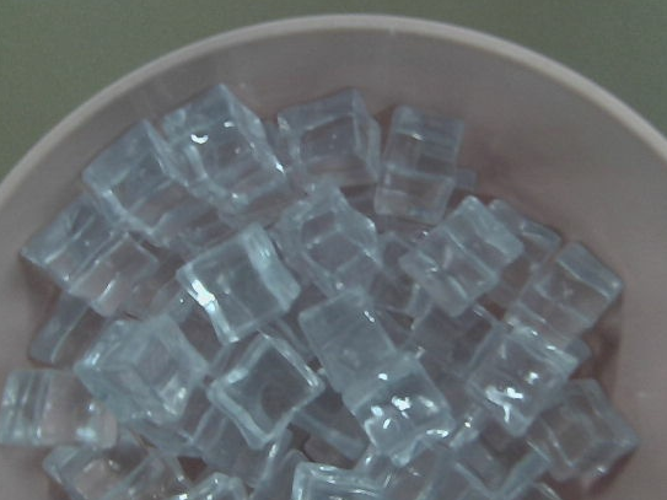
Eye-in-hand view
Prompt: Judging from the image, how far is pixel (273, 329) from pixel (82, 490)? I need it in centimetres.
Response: 7.4

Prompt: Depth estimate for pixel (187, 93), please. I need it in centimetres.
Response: 14.1

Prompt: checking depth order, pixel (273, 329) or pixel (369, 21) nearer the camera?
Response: pixel (369, 21)

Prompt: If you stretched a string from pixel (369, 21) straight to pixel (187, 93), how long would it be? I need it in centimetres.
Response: 4.7

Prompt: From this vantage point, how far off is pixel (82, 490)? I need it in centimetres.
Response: 16.4

